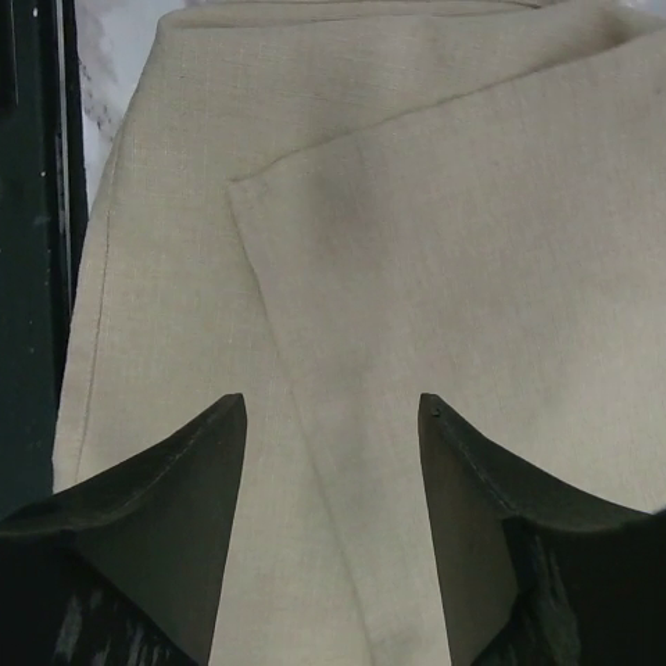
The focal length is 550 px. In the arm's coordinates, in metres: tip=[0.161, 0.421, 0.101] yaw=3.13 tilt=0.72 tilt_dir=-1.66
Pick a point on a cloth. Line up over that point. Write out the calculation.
Cloth: pixel (247, 83)
Going straight down, the gripper lands at: (324, 350)
Offset right in the image ≈ -0.028 m
Offset up in the image ≈ 0.108 m
Image right, in the arm's axes = (cos(yaw), sin(yaw)) = (cos(3.13), sin(3.13)) = (-1.000, 0.012)
Image up, in the arm's axes = (-sin(yaw), cos(yaw)) = (-0.012, -1.000)
Move = offset right · image right + offset up · image up = -0.028 · (-1.000, 0.012) + 0.108 · (-0.012, -1.000) = (0.027, -0.108) m
New position = tip + move = (0.161, 0.421) + (0.027, -0.108) = (0.188, 0.313) m
Length of the move = √(0.027² + (-0.108)²) = 0.111 m
Already lined up (within 0.02 m)? 0.111 ≥ 0.02, so no
